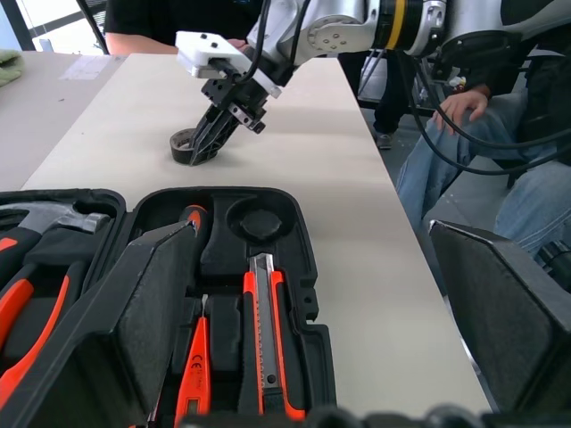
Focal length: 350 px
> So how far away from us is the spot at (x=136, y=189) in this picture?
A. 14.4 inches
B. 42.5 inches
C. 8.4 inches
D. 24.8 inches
A
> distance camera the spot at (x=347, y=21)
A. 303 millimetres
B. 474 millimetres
A
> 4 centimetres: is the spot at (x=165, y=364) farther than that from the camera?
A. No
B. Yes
B
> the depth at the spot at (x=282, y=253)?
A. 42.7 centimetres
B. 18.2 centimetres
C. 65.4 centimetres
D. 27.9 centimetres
D
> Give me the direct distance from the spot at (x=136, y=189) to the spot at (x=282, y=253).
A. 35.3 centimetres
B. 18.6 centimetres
B
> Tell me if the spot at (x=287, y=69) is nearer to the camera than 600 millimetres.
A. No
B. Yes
B
